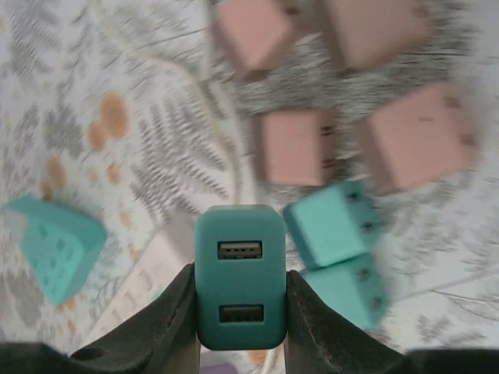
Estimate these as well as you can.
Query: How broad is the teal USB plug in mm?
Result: 25 millimeters
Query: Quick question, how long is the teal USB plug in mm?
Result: 40 millimeters
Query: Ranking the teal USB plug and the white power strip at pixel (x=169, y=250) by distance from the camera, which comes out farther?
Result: The white power strip
